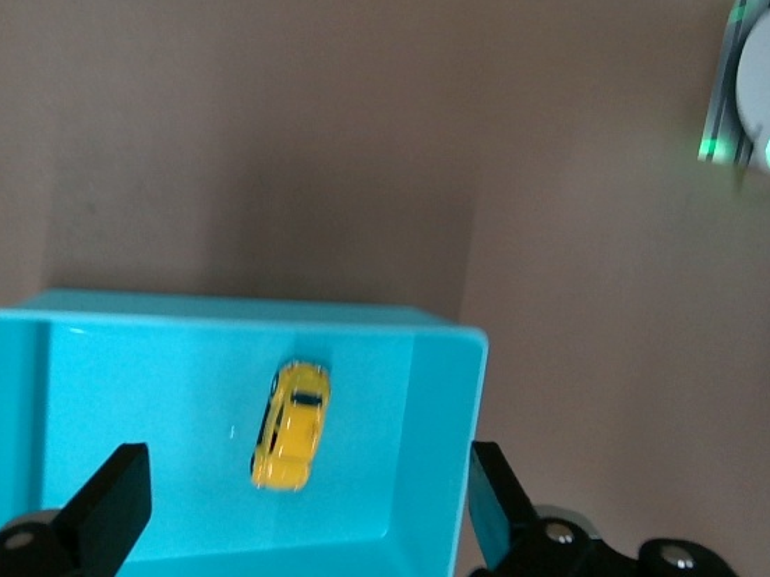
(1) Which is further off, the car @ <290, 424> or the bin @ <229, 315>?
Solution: The car
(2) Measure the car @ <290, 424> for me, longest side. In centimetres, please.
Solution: 10.0 cm
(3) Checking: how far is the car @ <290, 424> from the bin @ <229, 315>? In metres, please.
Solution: 0.116 m
